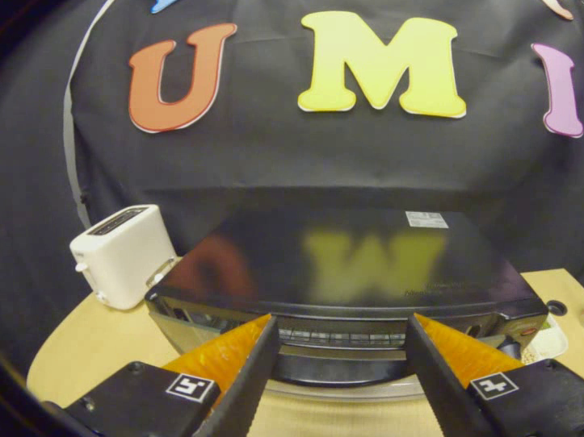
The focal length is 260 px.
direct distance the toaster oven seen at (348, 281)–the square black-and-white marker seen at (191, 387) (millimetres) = 146
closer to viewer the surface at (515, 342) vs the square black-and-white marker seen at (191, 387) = square black-and-white marker seen at (191, 387)
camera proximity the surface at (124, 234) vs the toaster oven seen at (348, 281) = toaster oven seen at (348, 281)
